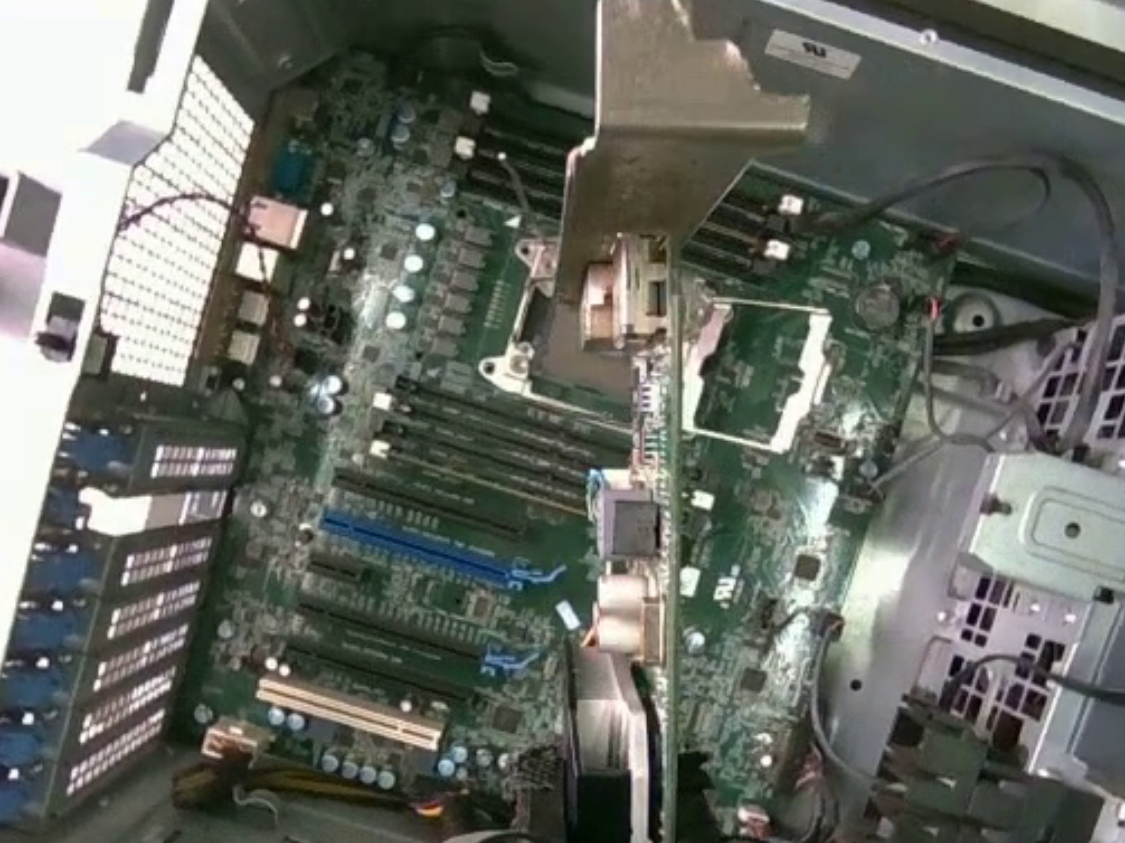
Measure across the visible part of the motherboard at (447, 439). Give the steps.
True size ~ 30.0 cm
Endpoints: (219, 377), (855, 552)
Apparent size = sqrt((855 - 219)**2 + (552 - 377)**2) = 660 px
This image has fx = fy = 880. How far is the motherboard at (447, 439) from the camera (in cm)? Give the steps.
Depth = focal length * true size / apparent size = 880 * 30.0 / 660 = 40.0 cm
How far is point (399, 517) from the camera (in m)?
0.403
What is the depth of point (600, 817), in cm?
12.1
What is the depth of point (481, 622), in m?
0.408
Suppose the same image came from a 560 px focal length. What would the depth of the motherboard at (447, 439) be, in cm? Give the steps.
Depth = focal length * true size / apparent size = 560 * 30.0 / 660 = 25.5 cm
